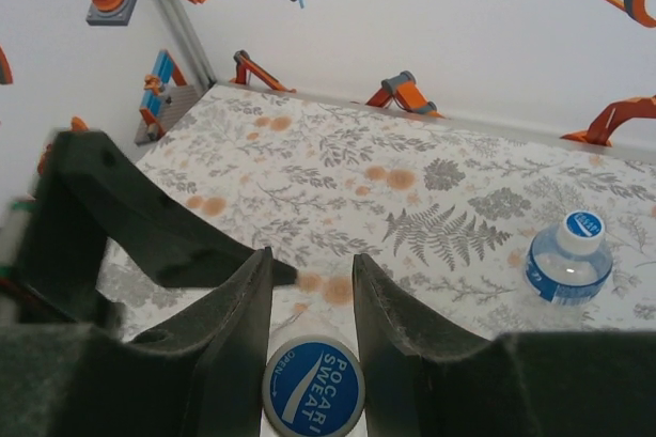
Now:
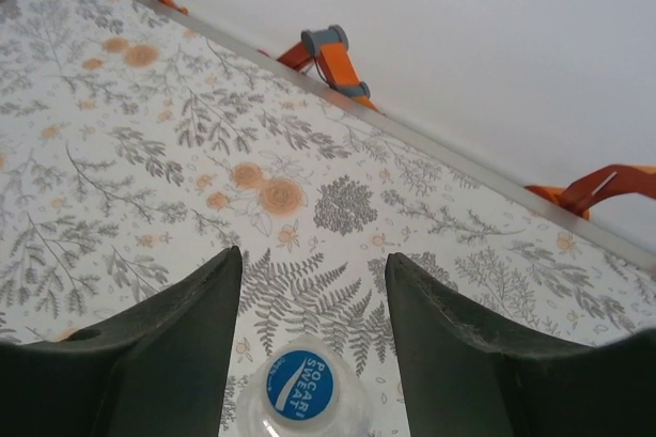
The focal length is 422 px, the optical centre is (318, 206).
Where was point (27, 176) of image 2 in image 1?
[242, 205]
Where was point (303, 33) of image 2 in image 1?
[383, 82]
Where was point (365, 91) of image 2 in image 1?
[433, 107]
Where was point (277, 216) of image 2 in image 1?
[402, 190]
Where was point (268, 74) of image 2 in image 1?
[366, 113]
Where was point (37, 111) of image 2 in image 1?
[232, 170]
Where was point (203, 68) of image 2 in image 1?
[323, 121]
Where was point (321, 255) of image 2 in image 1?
[437, 204]
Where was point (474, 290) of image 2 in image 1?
[541, 200]
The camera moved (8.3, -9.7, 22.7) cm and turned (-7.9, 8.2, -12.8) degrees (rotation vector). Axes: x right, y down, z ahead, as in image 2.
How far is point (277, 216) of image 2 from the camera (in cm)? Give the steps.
In image 1: (402, 190)
Lens distortion: small
Corrected for the turn = (402, 190) rotated by (7.9, -8.2, 12.8) degrees = (349, 145)
Parallax in x = 349 - 277 = 72 px
Pixels from centre = 349 - 318 = 31 px
Depth = (focal length * move right - pixels from centre * move ahead) / parallax = (422 * 8.3 - 31 * 22.7) / 72 = (3502.6 - 703.7) / 72 = 2798.9 / 72 = 38.9 cm
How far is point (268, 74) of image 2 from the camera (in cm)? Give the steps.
In image 1: (366, 113)
Lens distortion: small
Corrected for the turn = (366, 113) rotated by (7.9, -8.2, 12.8) degrees = (333, 58)
Parallax in x = 333 - 268 = 65 px
Pixels from centre = 333 - 318 = 15 px
Depth = (focal length * move right - pixels from centre * move ahead) / parallax = (422 * 8.3 - 15 * 22.7) / 65 = (3502.6 - 340.5) / 65 = 3162.1 / 65 = 48.6 cm
